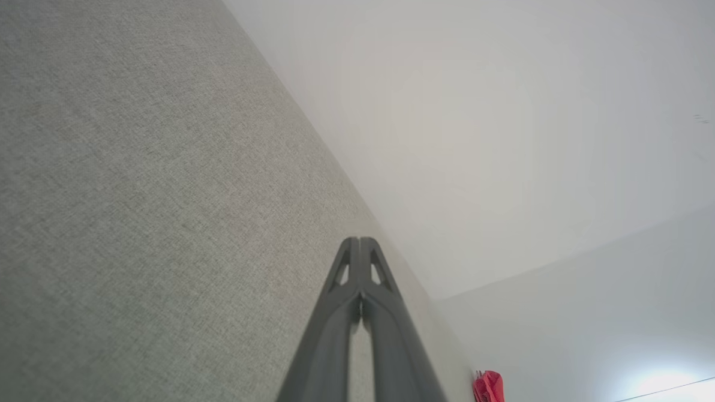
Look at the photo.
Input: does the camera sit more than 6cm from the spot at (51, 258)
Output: yep
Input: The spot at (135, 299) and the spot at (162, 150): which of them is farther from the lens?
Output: the spot at (162, 150)
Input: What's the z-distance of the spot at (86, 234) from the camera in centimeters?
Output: about 14.5cm
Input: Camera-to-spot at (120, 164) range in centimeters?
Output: about 17.1cm
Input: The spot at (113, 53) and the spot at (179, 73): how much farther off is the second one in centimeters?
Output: about 4.3cm
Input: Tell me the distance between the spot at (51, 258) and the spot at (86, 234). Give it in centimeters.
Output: about 1.8cm
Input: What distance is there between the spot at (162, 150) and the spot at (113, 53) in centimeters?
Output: about 8.0cm
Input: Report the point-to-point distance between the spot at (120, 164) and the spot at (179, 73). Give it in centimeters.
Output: about 11.1cm
